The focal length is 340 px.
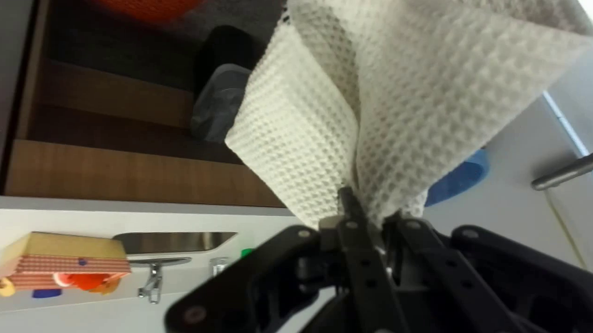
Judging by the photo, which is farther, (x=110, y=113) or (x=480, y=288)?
(x=110, y=113)

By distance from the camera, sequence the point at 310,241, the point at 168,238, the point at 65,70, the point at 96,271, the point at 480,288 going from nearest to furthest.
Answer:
the point at 480,288, the point at 310,241, the point at 96,271, the point at 168,238, the point at 65,70

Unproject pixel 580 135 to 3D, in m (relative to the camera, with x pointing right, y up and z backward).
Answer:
(1.195, 0.133, -1.440)

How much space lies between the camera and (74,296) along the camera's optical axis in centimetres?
125.1

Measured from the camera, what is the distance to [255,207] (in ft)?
3.747

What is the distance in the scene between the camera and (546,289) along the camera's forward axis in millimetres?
98

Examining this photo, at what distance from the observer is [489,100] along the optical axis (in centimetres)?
12.7

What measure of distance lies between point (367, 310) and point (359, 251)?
0.088ft

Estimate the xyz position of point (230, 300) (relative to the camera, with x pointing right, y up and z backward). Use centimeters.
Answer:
(-1.7, -3.5, -8.9)

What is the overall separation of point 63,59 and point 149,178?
84.8 cm

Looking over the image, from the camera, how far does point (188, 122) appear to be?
1.604m

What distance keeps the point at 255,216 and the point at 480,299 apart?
1.069 m

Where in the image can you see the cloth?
[305,124]

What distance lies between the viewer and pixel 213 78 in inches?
51.87

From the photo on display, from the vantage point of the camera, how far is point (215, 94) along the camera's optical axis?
1.298 metres

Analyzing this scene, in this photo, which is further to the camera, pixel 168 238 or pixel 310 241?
pixel 168 238

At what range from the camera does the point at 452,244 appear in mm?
118

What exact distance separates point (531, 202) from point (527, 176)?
11.5 centimetres
